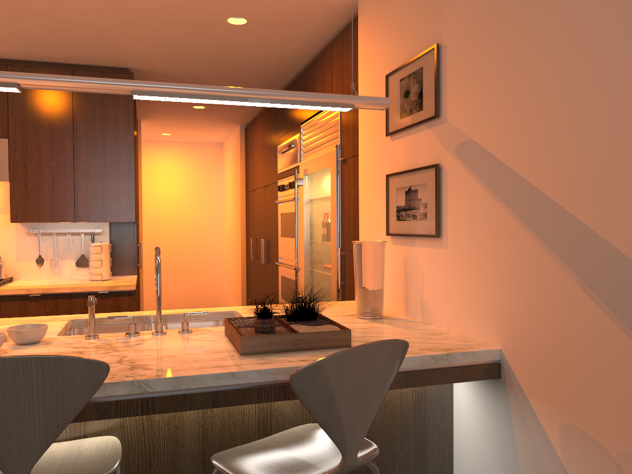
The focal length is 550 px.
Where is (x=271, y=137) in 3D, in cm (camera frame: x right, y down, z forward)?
(-43, -98, 536)

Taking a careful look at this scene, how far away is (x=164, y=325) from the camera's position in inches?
103

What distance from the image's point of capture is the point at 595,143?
1.46 meters

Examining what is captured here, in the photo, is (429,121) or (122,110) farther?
(122,110)

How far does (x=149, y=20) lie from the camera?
3325 mm

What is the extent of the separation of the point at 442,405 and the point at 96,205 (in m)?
3.18

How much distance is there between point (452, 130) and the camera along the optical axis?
2.14m

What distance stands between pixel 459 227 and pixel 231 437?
44.7 inches

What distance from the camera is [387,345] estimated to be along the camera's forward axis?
1399mm

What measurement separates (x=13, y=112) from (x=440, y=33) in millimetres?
3322

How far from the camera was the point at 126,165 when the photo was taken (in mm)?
4309

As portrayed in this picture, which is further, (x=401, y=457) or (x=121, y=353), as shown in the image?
(x=401, y=457)

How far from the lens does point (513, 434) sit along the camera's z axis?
1.80m

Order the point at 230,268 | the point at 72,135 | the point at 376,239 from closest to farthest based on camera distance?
the point at 376,239
the point at 72,135
the point at 230,268

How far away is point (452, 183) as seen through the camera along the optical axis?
215 cm

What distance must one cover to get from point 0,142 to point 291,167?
2.20 m

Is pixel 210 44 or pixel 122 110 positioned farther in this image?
pixel 122 110

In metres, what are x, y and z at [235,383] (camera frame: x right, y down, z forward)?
(-0.23, 0.43, 1.59)

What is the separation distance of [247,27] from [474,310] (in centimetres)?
239

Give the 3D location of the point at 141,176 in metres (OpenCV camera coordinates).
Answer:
(-2.07, -0.72, 6.47)

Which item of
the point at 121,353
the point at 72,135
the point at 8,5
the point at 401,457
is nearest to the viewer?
the point at 121,353

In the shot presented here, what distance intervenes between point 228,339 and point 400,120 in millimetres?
1272

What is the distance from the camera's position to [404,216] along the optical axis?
2509 millimetres
